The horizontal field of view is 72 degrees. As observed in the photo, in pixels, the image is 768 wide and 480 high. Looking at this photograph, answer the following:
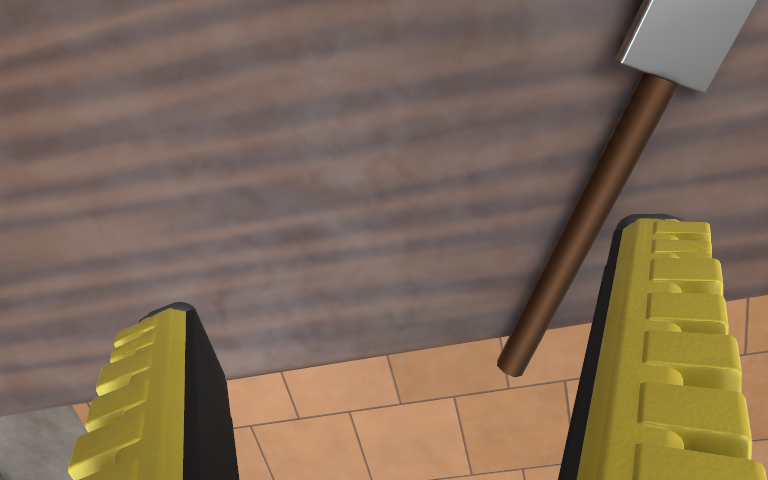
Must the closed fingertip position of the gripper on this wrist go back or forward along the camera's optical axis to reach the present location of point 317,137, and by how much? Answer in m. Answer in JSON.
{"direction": "forward", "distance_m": 0.249}

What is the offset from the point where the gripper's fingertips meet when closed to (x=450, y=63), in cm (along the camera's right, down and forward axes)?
(4.1, -14.0, 22.2)

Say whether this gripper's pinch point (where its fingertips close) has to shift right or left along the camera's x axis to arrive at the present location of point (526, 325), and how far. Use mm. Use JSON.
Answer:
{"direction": "right", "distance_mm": 109}

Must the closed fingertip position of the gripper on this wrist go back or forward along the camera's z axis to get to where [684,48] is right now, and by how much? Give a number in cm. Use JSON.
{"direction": "forward", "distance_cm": 19.6}

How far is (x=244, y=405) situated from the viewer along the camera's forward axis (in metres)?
1.502

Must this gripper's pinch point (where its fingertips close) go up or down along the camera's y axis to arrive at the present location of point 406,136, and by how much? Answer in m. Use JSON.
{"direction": "up", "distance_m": 0.094}

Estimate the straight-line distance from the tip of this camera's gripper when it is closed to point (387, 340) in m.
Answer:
0.326

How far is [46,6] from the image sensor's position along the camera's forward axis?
361 mm

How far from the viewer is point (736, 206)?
0.391 m

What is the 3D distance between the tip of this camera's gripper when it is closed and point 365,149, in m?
0.265

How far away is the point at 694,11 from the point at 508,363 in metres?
0.282

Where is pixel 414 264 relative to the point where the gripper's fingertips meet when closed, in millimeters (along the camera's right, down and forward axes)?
(20, 2, 287)

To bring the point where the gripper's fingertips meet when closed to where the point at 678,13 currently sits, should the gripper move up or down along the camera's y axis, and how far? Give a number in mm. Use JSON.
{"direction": "up", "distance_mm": 158}

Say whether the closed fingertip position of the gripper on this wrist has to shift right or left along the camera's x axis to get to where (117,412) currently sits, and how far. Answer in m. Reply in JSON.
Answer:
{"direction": "left", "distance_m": 0.056}

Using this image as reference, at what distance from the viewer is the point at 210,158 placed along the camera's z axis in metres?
0.399

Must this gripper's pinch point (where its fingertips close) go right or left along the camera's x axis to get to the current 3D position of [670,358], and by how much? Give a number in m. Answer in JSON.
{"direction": "right", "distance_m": 0.037}

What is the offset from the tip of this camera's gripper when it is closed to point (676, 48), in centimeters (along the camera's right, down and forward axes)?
(18.2, -14.0, 19.5)

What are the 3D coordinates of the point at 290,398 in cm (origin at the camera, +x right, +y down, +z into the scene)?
(-26.4, 44.8, 148.2)
